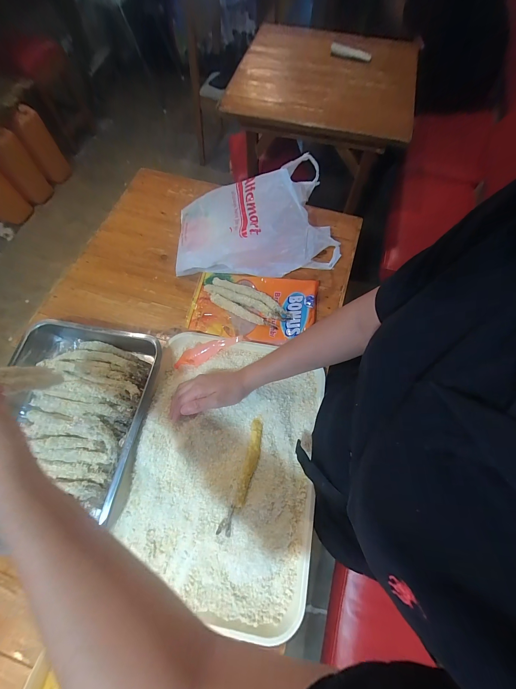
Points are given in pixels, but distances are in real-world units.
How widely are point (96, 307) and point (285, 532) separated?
544mm

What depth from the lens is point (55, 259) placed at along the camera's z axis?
1.50 meters

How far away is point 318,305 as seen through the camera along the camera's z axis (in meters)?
0.56

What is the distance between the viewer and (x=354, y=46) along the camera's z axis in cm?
100.6

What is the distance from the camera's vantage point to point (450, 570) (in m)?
0.13

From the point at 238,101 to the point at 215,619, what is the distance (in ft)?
4.07

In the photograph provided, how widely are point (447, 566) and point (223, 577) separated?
360mm

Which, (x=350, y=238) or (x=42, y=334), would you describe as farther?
(x=350, y=238)

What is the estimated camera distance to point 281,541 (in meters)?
0.39

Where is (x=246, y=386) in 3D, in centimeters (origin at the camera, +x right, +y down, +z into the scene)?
(-1.9, 6.7, 41.9)

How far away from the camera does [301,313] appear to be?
52.8cm

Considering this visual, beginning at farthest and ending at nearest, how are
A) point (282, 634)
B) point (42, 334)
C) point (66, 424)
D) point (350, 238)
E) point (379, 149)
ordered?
point (379, 149) > point (350, 238) > point (42, 334) > point (66, 424) > point (282, 634)

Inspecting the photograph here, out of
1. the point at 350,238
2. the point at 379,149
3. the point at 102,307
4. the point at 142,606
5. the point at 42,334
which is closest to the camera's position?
the point at 142,606

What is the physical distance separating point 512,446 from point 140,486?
0.46m

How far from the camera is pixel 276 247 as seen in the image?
51.4 centimetres

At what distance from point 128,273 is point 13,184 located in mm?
1660

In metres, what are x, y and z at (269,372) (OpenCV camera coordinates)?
(0.018, 0.044, 0.418)

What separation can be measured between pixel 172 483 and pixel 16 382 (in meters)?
0.25

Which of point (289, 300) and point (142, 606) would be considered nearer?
point (142, 606)

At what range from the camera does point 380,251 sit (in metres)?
1.83

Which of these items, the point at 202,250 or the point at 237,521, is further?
the point at 202,250

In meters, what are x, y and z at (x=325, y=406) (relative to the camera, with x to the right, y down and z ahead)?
(0.108, 0.098, 0.420)

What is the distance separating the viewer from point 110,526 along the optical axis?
0.40 metres
